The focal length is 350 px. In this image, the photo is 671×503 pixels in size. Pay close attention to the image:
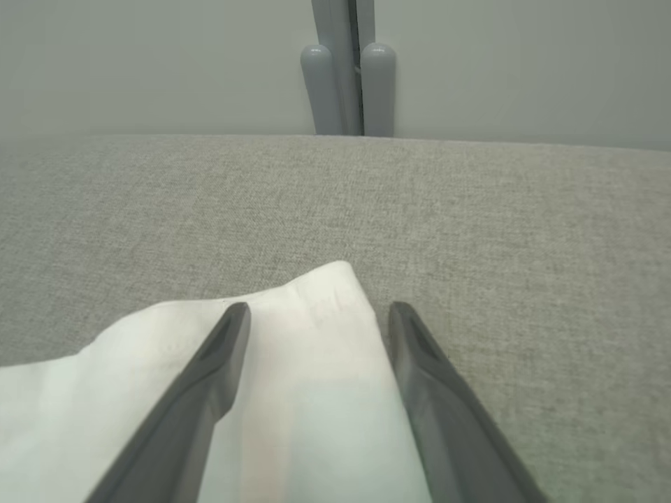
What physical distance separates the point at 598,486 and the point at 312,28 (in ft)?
1.512

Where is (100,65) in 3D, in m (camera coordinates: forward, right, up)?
(0.478, -0.334, 0.265)

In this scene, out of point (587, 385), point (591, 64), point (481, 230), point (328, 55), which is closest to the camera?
point (587, 385)

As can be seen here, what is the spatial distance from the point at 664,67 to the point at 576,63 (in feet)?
0.257

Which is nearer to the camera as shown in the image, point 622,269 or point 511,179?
point 622,269

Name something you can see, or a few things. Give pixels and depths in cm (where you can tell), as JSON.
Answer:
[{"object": "pale wall", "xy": [75, 62]}, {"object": "grey post", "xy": [347, 84], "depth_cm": 45.2}]

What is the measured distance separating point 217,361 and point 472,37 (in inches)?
16.64

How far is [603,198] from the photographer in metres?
0.128

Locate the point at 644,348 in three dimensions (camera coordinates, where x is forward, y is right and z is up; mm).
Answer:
(96, 85, -27)

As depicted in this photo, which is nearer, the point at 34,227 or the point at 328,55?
the point at 34,227

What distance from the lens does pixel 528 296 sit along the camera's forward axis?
0.357 feet

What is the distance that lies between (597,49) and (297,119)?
350mm

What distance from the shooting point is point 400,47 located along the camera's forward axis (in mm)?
405

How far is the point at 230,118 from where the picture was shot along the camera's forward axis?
0.539 metres

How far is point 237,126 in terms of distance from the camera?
546 mm

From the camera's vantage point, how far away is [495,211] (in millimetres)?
129

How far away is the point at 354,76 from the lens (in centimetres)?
44.4

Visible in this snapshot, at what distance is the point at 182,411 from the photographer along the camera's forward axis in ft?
0.212
